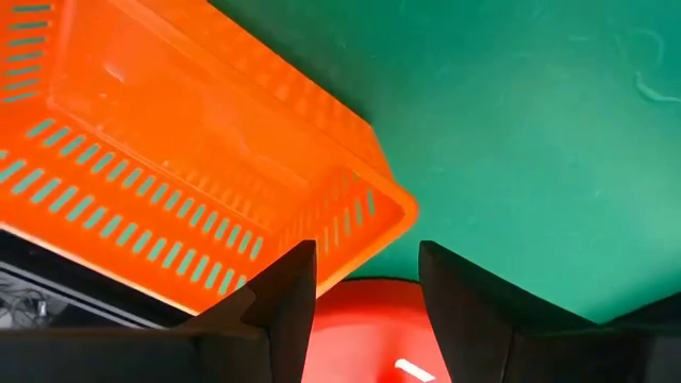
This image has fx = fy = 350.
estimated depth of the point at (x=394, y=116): 0.17 m.
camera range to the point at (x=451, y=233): 0.20 m.
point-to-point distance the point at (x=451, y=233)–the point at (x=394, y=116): 0.08 m.
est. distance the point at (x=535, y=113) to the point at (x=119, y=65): 0.20 m.
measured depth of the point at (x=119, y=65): 0.17 m.
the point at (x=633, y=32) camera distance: 0.13 m.
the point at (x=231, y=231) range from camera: 0.21 m.
